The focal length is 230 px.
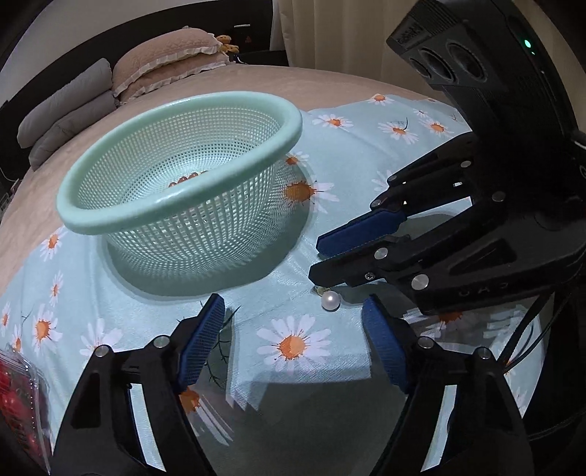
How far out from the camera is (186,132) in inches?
8.84

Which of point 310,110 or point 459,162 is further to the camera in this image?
point 310,110

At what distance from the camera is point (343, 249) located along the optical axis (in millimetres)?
143

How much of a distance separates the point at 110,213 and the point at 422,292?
13.1 centimetres

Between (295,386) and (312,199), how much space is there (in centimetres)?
14.7

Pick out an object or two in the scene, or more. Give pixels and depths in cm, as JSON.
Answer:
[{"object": "small pearl earring", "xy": [330, 300], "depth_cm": 13.2}, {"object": "bed", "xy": [256, 80], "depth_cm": 53.0}]

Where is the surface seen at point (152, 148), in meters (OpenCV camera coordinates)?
(-0.163, -0.104, 0.211)

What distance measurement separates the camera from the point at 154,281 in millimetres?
140

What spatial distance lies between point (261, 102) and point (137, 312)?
207 mm

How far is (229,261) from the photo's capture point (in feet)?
0.507

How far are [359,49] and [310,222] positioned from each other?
1360 mm

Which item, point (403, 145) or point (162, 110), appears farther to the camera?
point (403, 145)

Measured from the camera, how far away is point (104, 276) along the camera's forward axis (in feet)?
0.447

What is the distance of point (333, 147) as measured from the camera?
245 millimetres

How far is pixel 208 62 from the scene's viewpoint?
3.013ft

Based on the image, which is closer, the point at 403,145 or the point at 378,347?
the point at 378,347

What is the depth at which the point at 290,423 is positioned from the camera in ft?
0.283

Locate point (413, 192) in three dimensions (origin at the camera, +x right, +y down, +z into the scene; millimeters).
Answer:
(71, -27, 118)
